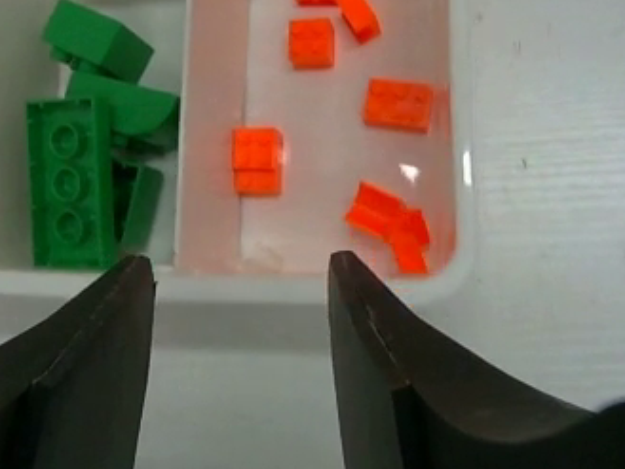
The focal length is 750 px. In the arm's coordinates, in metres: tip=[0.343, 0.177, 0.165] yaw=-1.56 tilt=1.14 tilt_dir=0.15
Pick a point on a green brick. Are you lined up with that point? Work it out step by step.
Green brick: pixel (65, 130)
Going straight down, the gripper lands at: (301, 289)
Offset right in the image ~ -0.101 m
Offset up in the image ~ 0.066 m
Image right, in the arm's axes = (cos(yaw), sin(yaw)) = (cos(-1.56), sin(-1.56)) = (0.011, -1.000)
Image up, in the arm's axes = (-sin(yaw), cos(yaw)) = (1.000, 0.011)
Move = offset right * image right + offset up * image up = -0.101 * (0.011, -1.000) + 0.066 * (1.000, 0.011) = (0.065, 0.102) m
Goal = tip + move = (0.343, 0.177) + (0.065, 0.102) = (0.408, 0.279) m
Length of the move = sqrt(0.065**2 + 0.102**2) = 0.121 m
Lined up (within 0.02 m)? 0.121 >= 0.02, so no
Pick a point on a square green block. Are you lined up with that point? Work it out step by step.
Square green block: pixel (141, 111)
Going straight down, the gripper lands at: (301, 289)
Offset right in the image ~ -0.073 m
Offset up in the image ~ 0.072 m
Image right, in the arm's axes = (cos(yaw), sin(yaw)) = (cos(-1.56), sin(-1.56)) = (0.011, -1.000)
Image up, in the arm's axes = (-sin(yaw), cos(yaw)) = (1.000, 0.011)
Move = offset right * image right + offset up * image up = -0.073 * (0.011, -1.000) + 0.072 * (1.000, 0.011) = (0.071, 0.074) m
Goal = tip + move = (0.343, 0.177) + (0.071, 0.074) = (0.414, 0.251) m
Length of the move = sqrt(0.071**2 + 0.074**2) = 0.103 m
Lined up (within 0.02 m)? 0.103 >= 0.02, so no
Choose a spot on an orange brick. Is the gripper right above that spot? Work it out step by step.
Orange brick: pixel (399, 105)
Going straight down, the gripper lands at: (301, 289)
Offset right in the image ~ 0.018 m
Offset up in the image ~ 0.074 m
Image right, in the arm's axes = (cos(yaw), sin(yaw)) = (cos(-1.56), sin(-1.56)) = (0.011, -1.000)
Image up, in the arm's axes = (-sin(yaw), cos(yaw)) = (1.000, 0.011)
Move = offset right * image right + offset up * image up = 0.018 * (0.011, -1.000) + 0.074 * (1.000, 0.011) = (0.074, -0.017) m
Goal = tip + move = (0.343, 0.177) + (0.074, -0.017) = (0.417, 0.160) m
Length of the move = sqrt(0.074**2 + (-0.017)**2) = 0.076 m
Lined up (within 0.02 m)? 0.076 >= 0.02, so no
